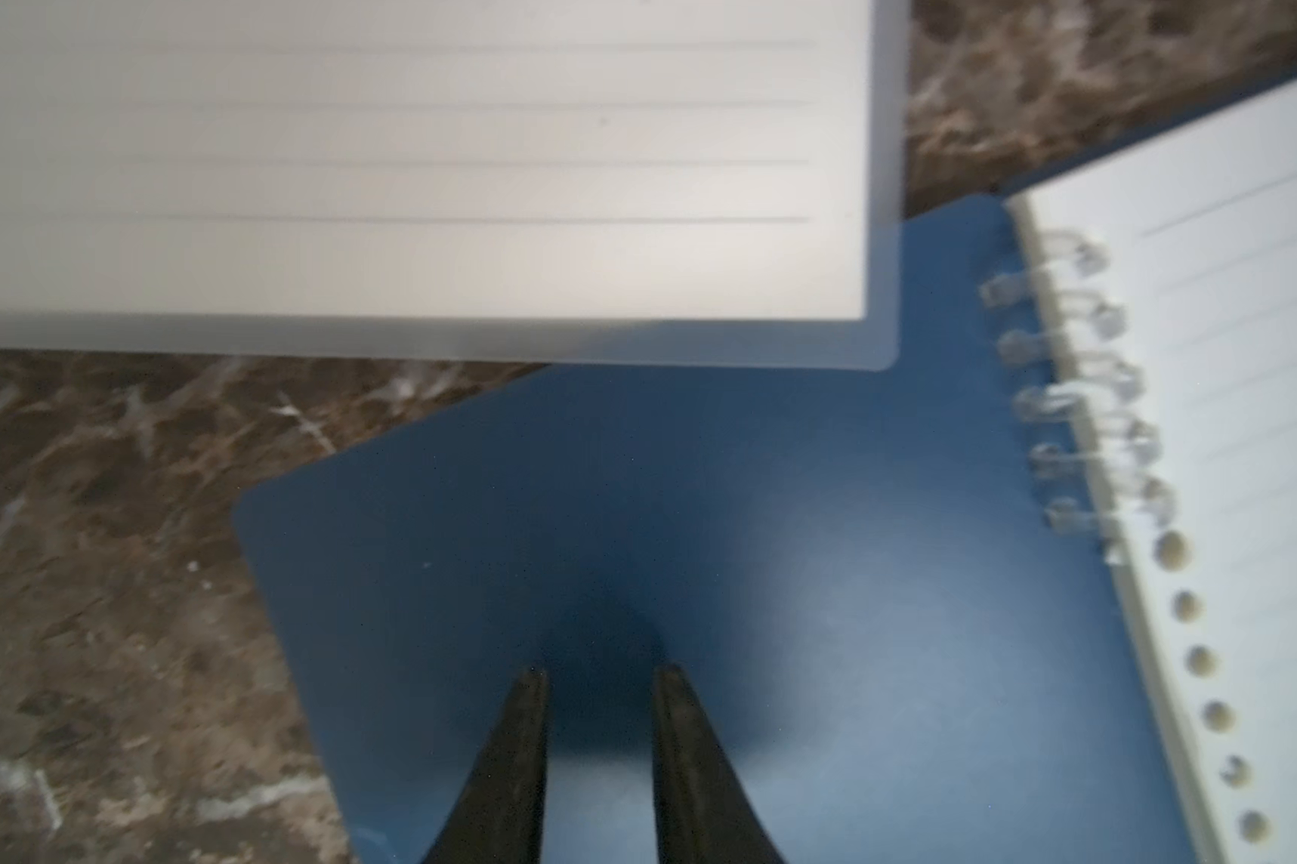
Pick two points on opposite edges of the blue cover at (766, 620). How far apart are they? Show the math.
Actual size ≈ 14.5 cm
Opposite edges: (319, 751), (1058, 536)
Size in the image = sqrt((1058 - 319)^2 + (751 - 536)^2) = 770 px
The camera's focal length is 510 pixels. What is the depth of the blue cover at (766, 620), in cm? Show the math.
Depth = focal length * actual size / size in the image = 510 * 14.5 / 770 = 9.6 cm
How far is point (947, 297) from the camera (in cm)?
8.9
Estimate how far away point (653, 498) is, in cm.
9.4
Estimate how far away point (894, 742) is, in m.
0.096
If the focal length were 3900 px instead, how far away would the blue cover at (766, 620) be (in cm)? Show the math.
Depth = focal length * actual size / size in the image = 3900 * 14.5 / 770 = 73.4 cm
